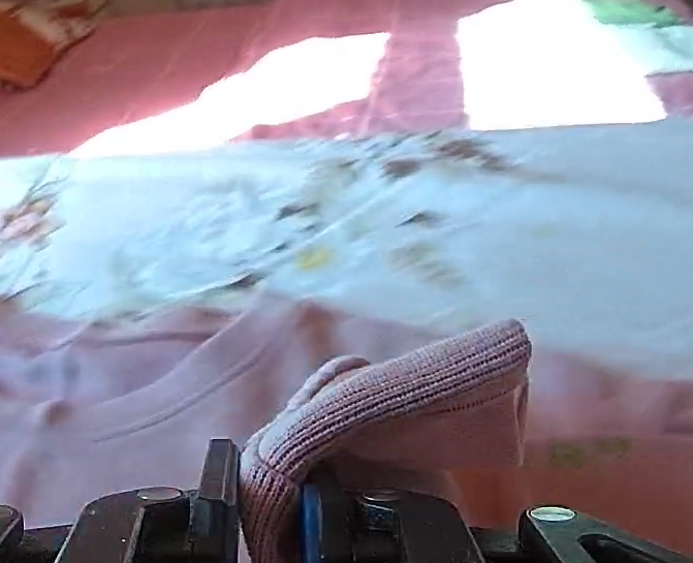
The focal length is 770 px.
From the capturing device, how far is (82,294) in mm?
390

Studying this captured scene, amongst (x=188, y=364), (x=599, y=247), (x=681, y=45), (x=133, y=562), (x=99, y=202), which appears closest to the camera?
(x=133, y=562)

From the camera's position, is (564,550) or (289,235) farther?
(289,235)

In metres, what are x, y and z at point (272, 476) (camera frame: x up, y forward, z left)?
(-0.028, 0.110, 0.011)

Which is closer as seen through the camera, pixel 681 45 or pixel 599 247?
pixel 599 247

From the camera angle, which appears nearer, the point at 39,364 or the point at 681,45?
the point at 39,364

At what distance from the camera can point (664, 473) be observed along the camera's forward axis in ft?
0.818

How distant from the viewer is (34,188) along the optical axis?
492mm

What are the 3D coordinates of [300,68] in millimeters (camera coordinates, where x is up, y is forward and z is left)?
(378, 1338, 79)

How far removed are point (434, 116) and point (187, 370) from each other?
0.873 metres

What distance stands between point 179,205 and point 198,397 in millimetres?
175

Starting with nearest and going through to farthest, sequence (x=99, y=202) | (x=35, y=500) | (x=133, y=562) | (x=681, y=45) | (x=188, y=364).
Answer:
(x=133, y=562), (x=35, y=500), (x=188, y=364), (x=99, y=202), (x=681, y=45)

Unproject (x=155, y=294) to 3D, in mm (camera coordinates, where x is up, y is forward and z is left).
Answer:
(-7, 383, 97)

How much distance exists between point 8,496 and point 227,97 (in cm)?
108.4

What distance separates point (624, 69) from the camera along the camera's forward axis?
1.173m

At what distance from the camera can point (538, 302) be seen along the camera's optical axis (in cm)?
34.4

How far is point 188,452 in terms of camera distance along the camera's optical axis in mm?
285

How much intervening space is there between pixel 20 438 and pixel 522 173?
30.1cm

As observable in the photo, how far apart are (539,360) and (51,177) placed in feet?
1.181

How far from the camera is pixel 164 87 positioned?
5.022 feet

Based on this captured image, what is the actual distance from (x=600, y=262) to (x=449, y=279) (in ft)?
0.244

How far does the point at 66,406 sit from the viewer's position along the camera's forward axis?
0.313 metres

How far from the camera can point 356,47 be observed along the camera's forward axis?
142.8 cm
